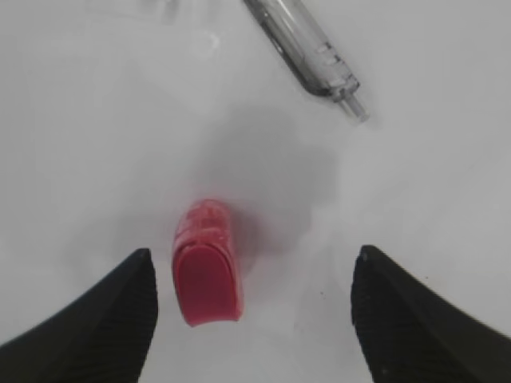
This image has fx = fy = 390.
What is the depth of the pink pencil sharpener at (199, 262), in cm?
12.0
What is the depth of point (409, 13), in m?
0.138
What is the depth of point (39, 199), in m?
0.146
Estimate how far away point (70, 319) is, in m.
0.079
